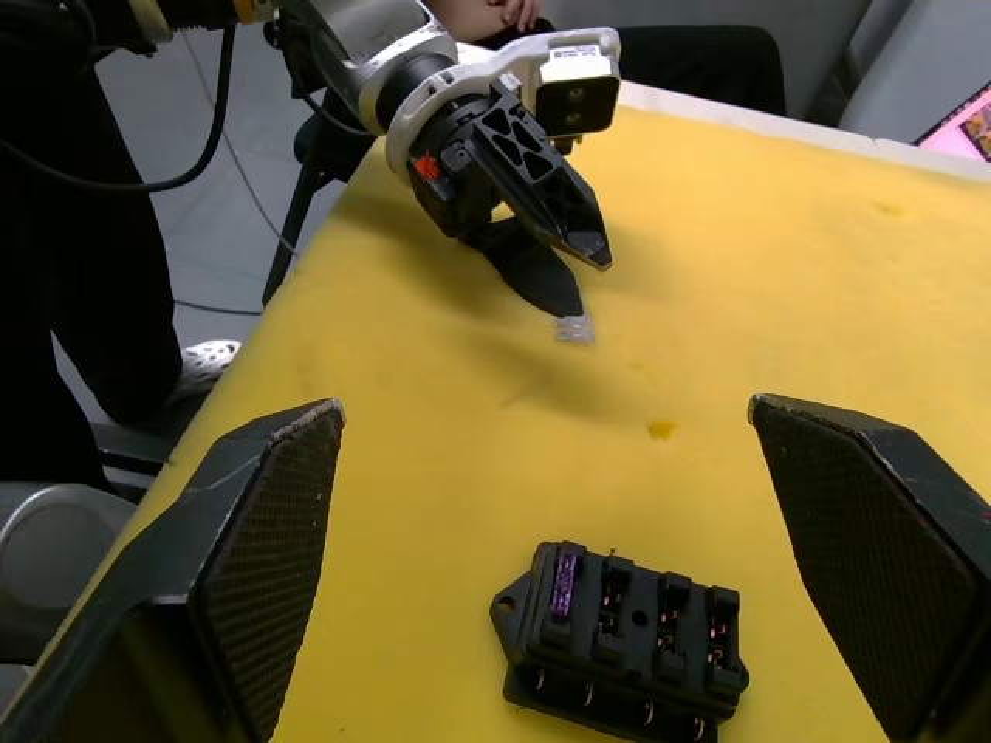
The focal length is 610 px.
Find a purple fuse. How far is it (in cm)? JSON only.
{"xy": [565, 561], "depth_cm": 17.4}
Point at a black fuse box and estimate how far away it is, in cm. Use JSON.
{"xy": [621, 649], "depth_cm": 16.0}
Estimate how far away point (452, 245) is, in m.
0.320
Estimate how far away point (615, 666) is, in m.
0.163
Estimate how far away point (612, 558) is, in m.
0.179
